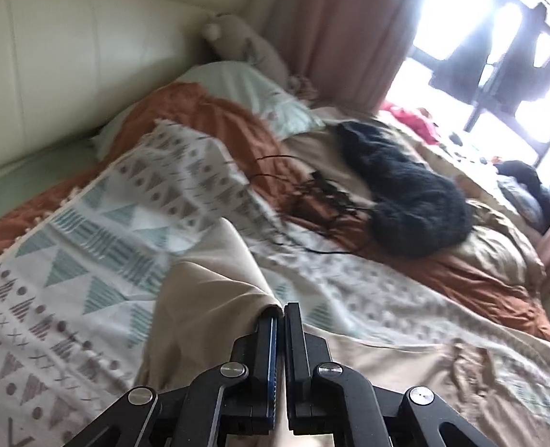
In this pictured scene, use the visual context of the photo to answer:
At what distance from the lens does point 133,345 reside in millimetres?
323

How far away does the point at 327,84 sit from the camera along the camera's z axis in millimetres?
1268

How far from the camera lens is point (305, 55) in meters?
1.22

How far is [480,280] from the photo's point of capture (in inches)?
29.35

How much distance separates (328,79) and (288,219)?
914 millimetres

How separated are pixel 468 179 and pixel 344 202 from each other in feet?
3.32

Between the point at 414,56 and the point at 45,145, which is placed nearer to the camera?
the point at 45,145

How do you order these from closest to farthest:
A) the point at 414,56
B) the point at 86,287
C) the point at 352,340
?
the point at 86,287 → the point at 352,340 → the point at 414,56

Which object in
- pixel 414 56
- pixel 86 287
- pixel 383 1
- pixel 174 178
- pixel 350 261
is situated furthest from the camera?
pixel 414 56

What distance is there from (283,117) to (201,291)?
71.0 centimetres

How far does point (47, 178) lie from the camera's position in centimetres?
47.8

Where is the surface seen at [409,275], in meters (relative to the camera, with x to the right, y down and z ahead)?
(0.334, 0.128, 0.672)

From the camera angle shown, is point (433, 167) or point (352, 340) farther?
point (433, 167)

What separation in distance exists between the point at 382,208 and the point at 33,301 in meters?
0.77

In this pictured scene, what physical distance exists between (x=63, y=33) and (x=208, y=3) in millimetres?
627

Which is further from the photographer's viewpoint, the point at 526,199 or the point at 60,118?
the point at 526,199

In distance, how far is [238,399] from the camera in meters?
0.07

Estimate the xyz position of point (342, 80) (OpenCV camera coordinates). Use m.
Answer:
(0.308, -0.666, 1.232)

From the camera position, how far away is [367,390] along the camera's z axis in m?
0.07

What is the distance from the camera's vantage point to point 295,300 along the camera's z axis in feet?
1.61

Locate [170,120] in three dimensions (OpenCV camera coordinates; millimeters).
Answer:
(-233, -232, 606)

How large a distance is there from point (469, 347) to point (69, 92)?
107.7cm

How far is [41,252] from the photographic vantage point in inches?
13.85
